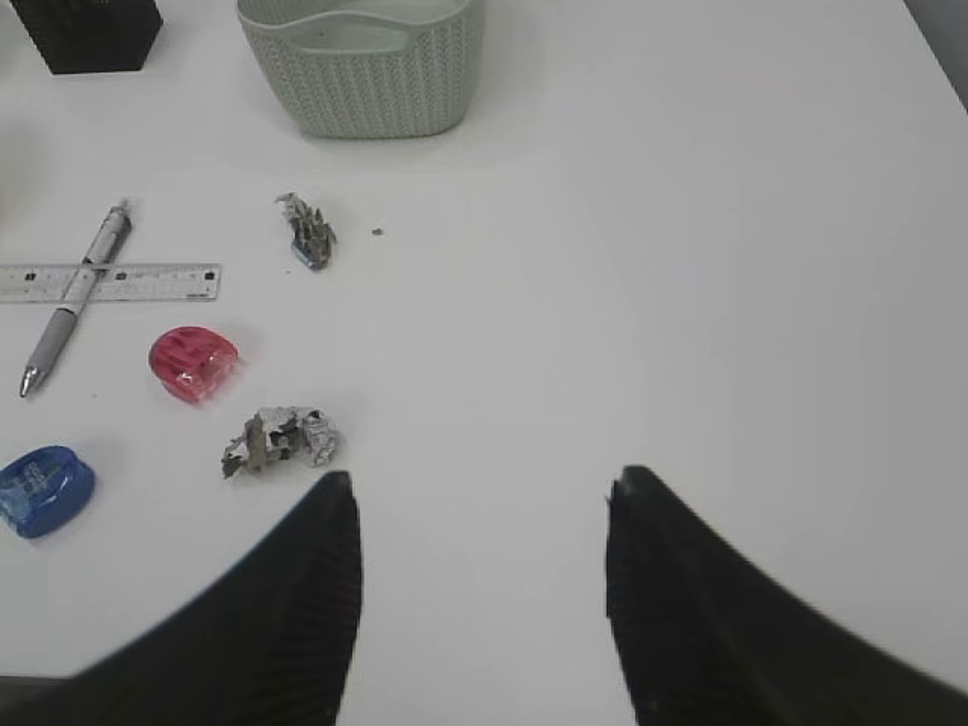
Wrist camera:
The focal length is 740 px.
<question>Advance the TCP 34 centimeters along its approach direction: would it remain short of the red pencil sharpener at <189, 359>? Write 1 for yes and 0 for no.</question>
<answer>0</answer>
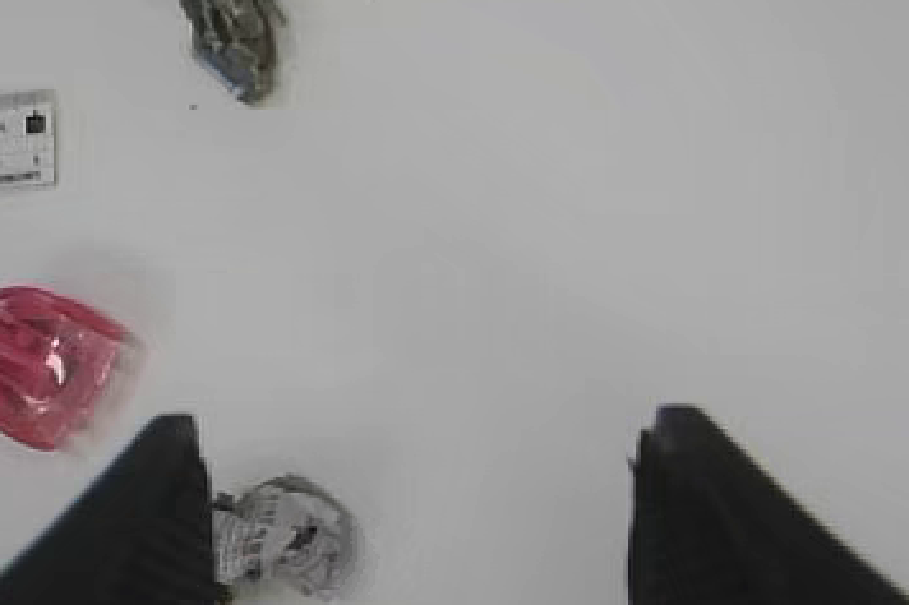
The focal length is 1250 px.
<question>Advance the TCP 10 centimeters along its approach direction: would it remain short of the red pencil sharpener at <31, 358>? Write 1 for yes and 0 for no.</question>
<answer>1</answer>
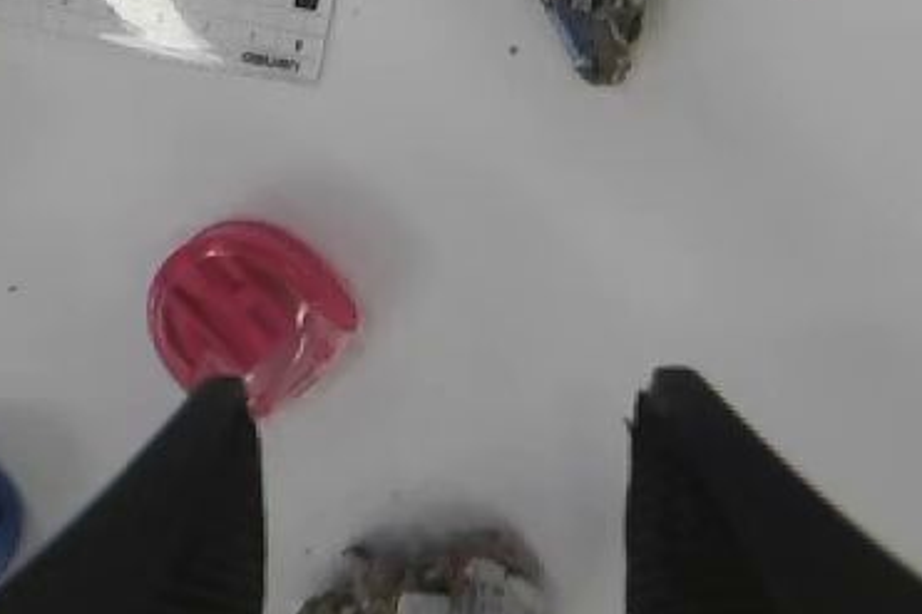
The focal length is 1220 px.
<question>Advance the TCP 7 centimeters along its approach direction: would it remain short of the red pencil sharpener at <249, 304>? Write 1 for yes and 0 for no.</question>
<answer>1</answer>
